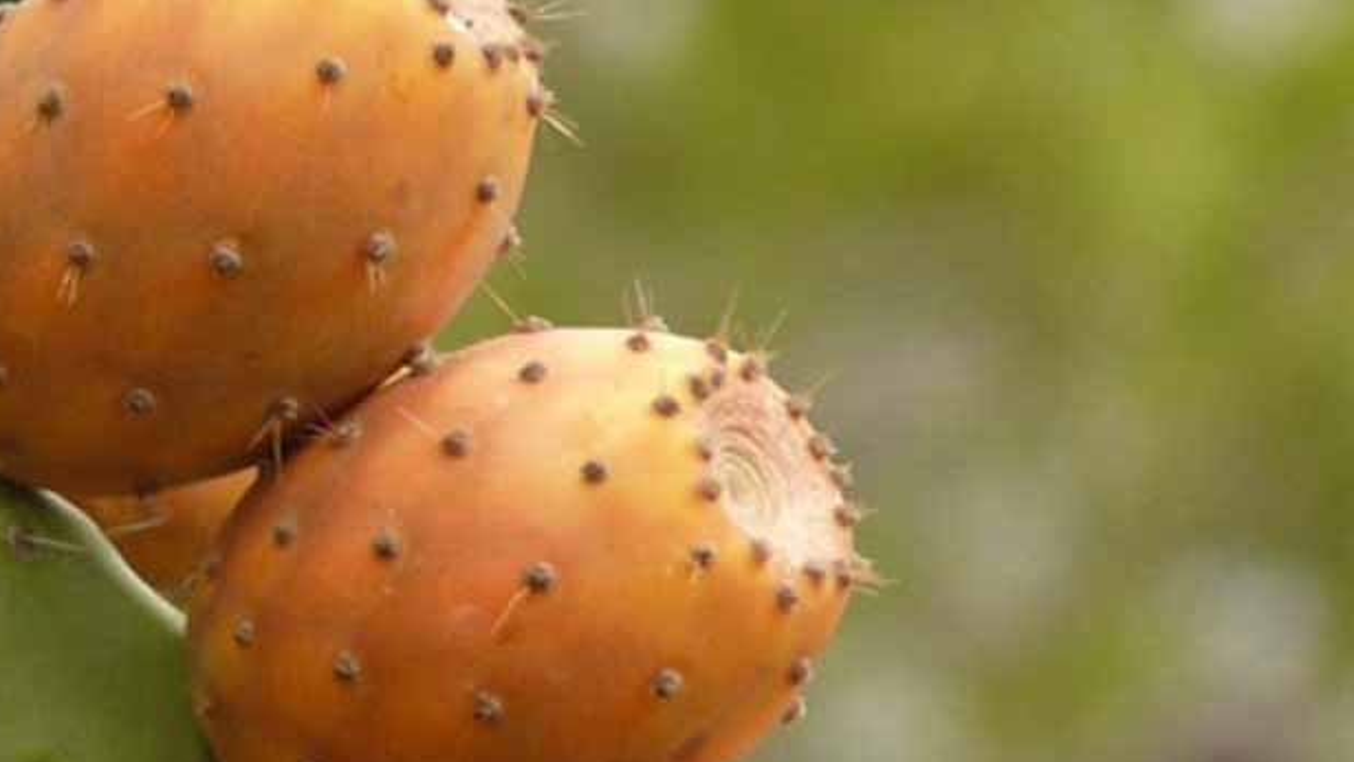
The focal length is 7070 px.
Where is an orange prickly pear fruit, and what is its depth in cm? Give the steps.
Pixel: (522, 597)
Edge pixels: (205, 730), (828, 461)
Size in pixels = √((828 − 205)² + (730 − 461)²) = 679 px
True size ≈ 7.2 cm
Depth = focal length × true size ÷ size in pixels = 7070 × 7.2 ÷ 679 = 75.0 cm
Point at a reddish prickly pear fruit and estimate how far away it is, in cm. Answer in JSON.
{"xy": [205, 183], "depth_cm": 74.0}
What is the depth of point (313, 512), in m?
0.754
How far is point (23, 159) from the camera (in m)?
0.751
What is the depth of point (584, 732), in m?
0.740
